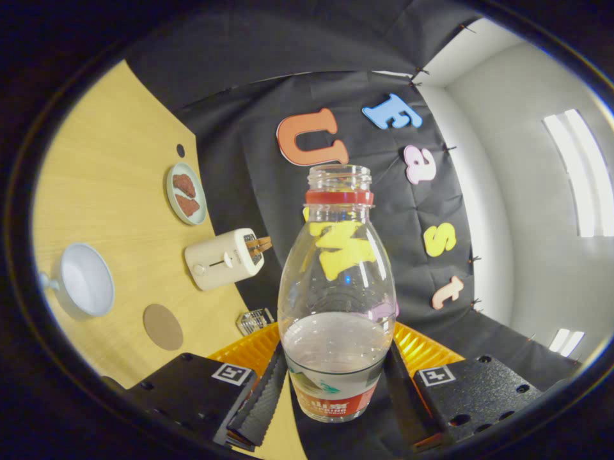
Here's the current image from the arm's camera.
The camera's distance to the spot at pixel (385, 123) is greater than its distance to the spot at pixel (435, 348) by 887 mm.
The depth of the spot at pixel (440, 247) minus the depth of the spot at pixel (360, 265) comes out to 943 mm.
Of the spot at pixel (444, 159) and the spot at pixel (362, 254), the one farther from the camera is the spot at pixel (444, 159).
Measured from the camera, the spot at pixel (458, 152) is 1175 mm away.
A string stretched from the spot at pixel (435, 348) to the spot at pixel (360, 265) would measure 69 mm.
